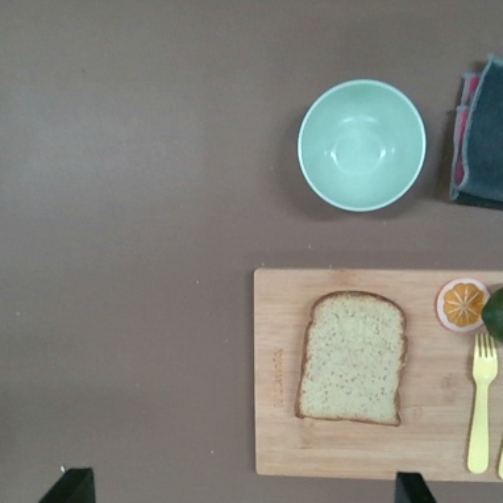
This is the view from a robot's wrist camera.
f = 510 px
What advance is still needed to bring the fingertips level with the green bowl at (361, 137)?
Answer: 37.7 centimeters
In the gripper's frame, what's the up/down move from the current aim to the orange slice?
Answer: 1.3 centimeters up
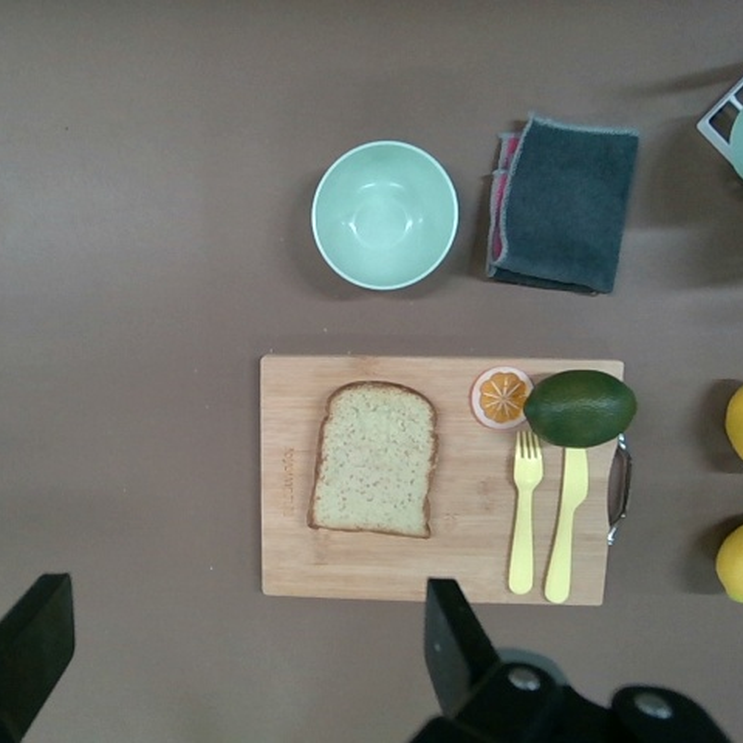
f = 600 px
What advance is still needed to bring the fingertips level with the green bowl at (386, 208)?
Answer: 39.0 centimeters
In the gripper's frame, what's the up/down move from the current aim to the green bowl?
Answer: 16.3 centimeters up
